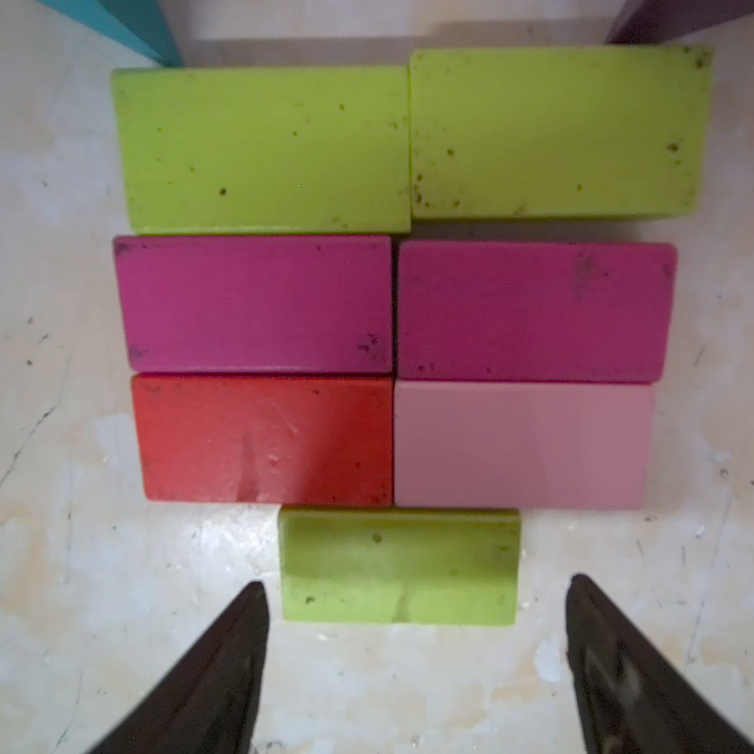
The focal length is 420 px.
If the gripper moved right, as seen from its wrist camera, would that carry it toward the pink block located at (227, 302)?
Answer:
no
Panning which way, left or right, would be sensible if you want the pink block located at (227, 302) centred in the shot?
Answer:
left
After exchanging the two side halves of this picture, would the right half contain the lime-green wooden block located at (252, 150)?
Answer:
yes
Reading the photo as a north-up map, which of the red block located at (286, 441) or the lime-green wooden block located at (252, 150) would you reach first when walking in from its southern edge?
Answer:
the red block
